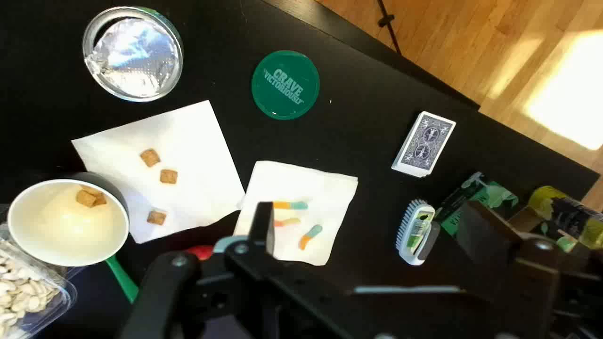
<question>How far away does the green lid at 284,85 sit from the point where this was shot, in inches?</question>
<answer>The depth is 17.2 inches.</answer>
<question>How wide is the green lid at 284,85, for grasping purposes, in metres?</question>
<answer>roughly 0.088 metres</answer>
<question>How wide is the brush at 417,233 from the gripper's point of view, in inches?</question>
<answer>2.4 inches, roughly.</answer>
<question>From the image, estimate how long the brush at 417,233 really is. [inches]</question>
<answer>It's 4.0 inches long.</answer>
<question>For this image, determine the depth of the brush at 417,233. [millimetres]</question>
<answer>Around 573 millimetres.</answer>
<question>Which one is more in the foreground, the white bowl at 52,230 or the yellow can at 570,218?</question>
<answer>The white bowl, it seems.</answer>
